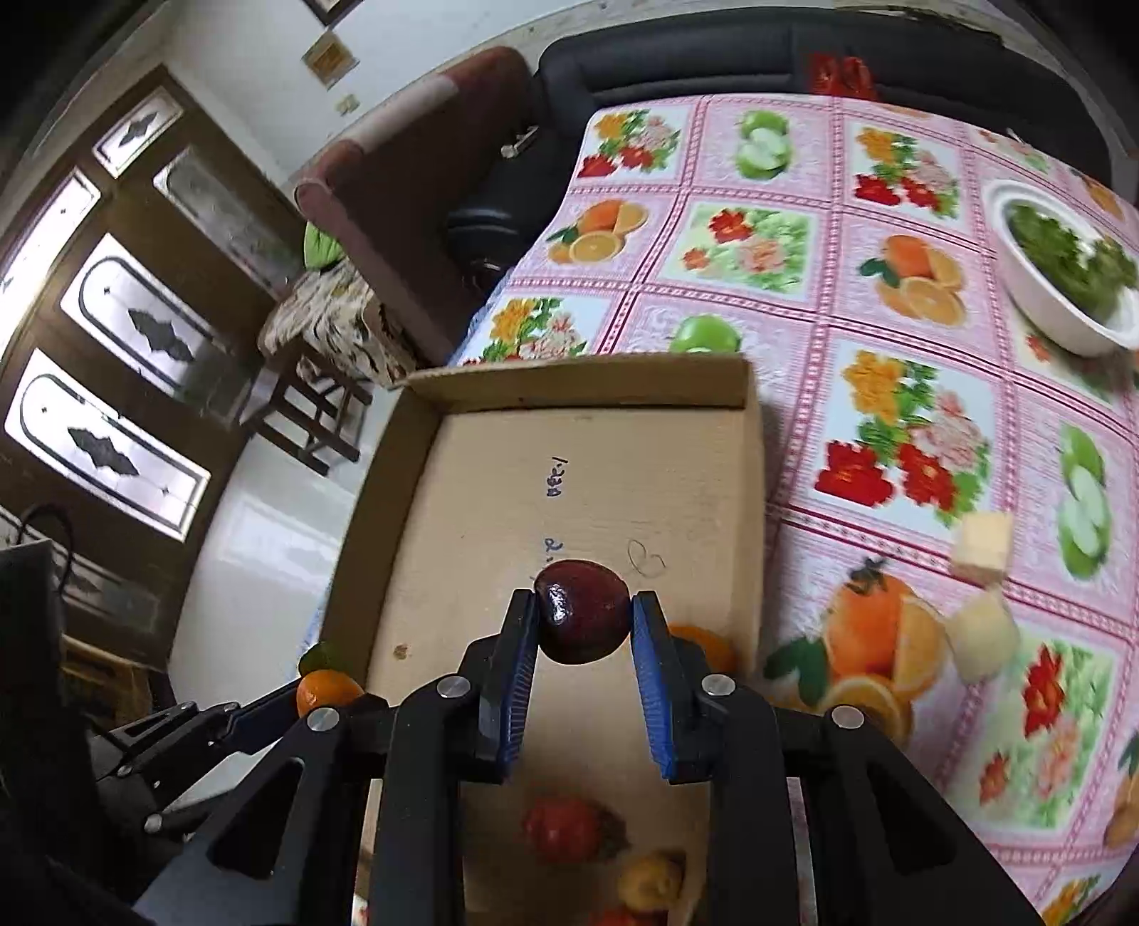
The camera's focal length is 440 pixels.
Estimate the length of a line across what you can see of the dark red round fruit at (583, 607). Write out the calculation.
Actual size ≈ 3.0 cm
Endpoints: (579, 560), (589, 662)
Size in pixels = √((589 - 579)² + (662 - 560)²) = 102 px
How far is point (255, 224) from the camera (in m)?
1.886
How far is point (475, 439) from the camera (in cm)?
26.2
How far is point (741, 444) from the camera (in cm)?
20.5
